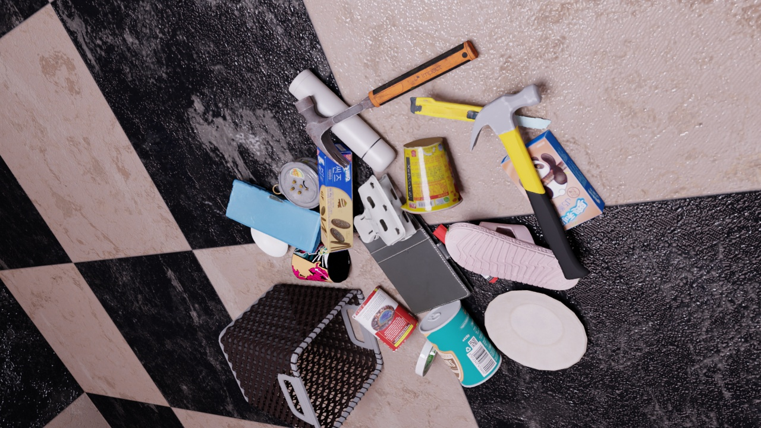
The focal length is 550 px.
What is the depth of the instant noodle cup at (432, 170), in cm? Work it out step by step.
Edges: (432, 137), (432, 211)
Actual size: about 12.7 cm
Apparent size = 211 - 137 = 74 px
Depth = focal length * actual size / apparent size = 550 * 12.7 / 74 = 94.4 cm
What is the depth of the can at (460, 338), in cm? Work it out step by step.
Edges: (432, 309), (486, 380)
Actual size: about 17.9 cm
Apparent size = sqrt((486 - 432)^2 + (380 - 309)^2) = 89 px
Depth = focal length * actual size / apparent size = 550 * 17.9 / 89 = 110.6 cm
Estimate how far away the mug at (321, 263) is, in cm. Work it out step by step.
Edges: (291, 260), (351, 265)
Actual size: about 13.1 cm
Apparent size = sqrt((351 - 291)^2 + (265 - 260)^2) = 60 px
Depth = focal length * actual size / apparent size = 550 * 13.1 / 60 = 120.1 cm
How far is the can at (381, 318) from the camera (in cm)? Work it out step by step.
Edges: (364, 300), (408, 337)
Actual size: about 12.3 cm
Apparent size = sqrt((408 - 364)^2 + (337 - 300)^2) = 57 px
Depth = focal length * actual size / apparent size = 550 * 12.3 / 57 = 118.7 cm
